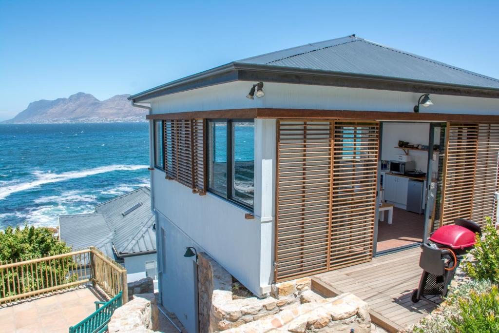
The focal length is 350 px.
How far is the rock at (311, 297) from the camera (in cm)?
535.5
